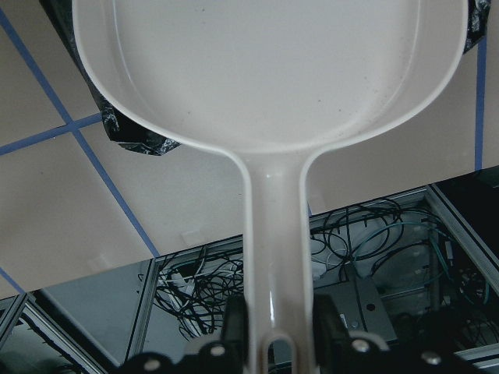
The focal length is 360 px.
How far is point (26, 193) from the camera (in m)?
0.501
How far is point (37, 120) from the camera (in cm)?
44.0
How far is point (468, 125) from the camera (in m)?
0.462
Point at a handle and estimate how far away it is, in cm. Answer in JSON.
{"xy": [277, 273], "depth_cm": 16.4}
